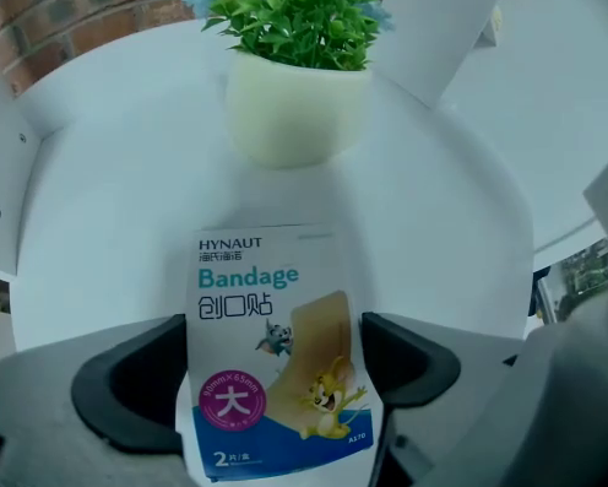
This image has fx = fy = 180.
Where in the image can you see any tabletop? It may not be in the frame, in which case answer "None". (x=108, y=199)
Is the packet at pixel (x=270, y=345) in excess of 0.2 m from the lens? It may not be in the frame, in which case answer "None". Nope.
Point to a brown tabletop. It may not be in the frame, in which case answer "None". None
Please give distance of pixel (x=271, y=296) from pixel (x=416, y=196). About 0.178 m.
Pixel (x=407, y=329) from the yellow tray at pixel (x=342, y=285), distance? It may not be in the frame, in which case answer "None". None
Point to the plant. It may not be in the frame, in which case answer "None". (x=298, y=104)
